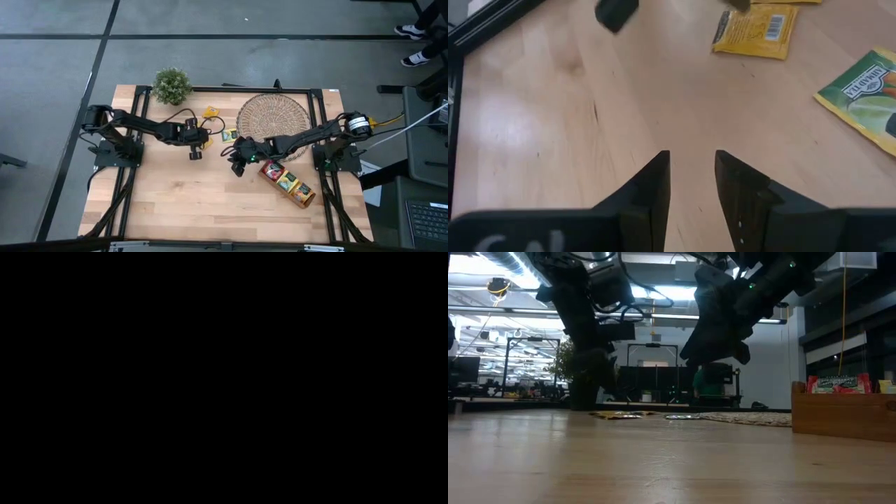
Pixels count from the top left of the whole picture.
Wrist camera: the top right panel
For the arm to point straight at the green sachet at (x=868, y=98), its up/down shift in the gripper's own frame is 0.6 inches up.
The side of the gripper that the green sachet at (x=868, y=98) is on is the right.
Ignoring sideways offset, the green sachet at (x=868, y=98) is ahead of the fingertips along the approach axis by 2.8 inches.
